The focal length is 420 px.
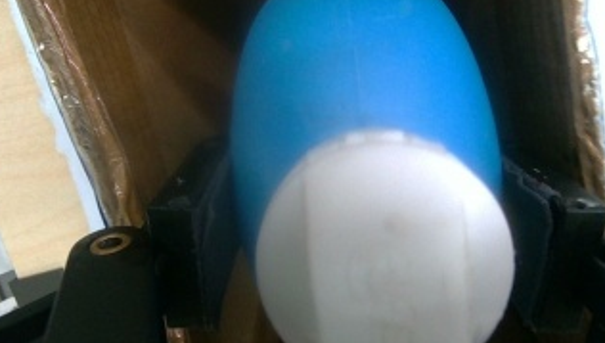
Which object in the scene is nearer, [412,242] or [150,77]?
[412,242]

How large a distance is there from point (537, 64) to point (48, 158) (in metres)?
0.294

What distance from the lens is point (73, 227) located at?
290 millimetres

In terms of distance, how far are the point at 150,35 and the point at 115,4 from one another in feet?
0.051

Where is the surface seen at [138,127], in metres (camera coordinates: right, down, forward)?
(-0.034, -0.009, 0.087)

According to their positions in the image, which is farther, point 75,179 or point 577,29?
point 75,179

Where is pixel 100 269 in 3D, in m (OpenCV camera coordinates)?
(-0.031, 0.015, 0.066)

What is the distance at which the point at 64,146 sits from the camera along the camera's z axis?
27.6cm

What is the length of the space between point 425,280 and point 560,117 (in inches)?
1.60

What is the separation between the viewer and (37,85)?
27.2 centimetres

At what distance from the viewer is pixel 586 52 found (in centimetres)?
7.3

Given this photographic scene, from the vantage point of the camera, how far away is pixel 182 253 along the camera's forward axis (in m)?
0.072

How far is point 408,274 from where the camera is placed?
5.9 centimetres

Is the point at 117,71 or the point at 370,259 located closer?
the point at 370,259

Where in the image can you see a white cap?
(387,230)

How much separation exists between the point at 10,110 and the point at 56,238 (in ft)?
0.301

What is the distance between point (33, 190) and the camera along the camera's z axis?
29.1cm

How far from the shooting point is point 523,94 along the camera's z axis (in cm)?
8.4
